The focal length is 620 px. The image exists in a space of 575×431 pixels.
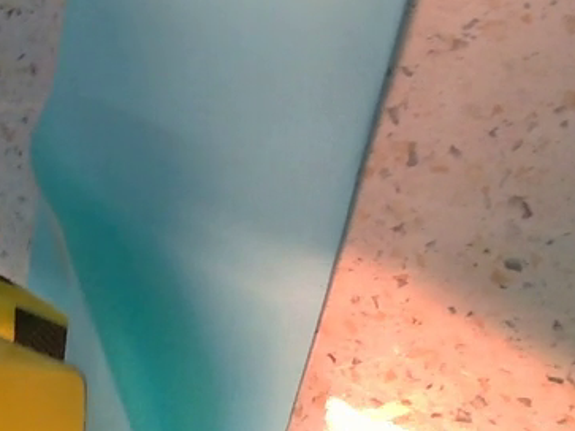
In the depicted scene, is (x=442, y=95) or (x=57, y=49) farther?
(x=57, y=49)

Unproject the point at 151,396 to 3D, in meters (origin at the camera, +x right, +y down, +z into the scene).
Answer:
(-0.037, 0.050, 0.165)

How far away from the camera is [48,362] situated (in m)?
0.105

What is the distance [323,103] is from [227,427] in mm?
82

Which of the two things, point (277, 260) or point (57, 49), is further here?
point (57, 49)

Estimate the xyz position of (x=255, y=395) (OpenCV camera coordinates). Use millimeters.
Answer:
(-8, 44, 148)

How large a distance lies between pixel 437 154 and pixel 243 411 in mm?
76

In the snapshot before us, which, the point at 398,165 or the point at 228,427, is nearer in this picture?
the point at 398,165

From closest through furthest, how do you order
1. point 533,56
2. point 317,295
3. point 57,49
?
1. point 533,56
2. point 317,295
3. point 57,49

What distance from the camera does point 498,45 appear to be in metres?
0.116

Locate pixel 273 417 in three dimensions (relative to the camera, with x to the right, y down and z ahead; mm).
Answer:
(-3, 48, 146)

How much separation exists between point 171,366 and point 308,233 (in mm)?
55

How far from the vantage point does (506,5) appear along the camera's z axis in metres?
0.115

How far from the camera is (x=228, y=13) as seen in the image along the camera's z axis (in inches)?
5.56

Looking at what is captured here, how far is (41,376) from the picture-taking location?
3.94 inches

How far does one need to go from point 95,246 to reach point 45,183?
26mm

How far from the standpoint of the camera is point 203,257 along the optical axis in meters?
0.151

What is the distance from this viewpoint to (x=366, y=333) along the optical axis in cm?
13.3

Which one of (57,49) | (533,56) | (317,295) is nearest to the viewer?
(533,56)

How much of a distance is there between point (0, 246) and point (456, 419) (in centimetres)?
14.5

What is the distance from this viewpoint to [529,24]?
0.114 m

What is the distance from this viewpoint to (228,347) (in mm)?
150

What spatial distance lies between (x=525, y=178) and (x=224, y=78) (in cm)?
6.7
